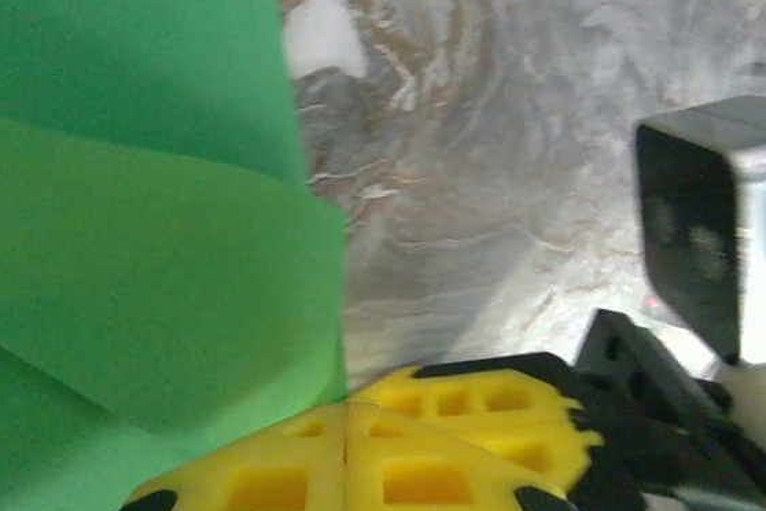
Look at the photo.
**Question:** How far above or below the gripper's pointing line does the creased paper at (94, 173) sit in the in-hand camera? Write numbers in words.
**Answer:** Up: two inches

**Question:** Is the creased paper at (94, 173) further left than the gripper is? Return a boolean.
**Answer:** True

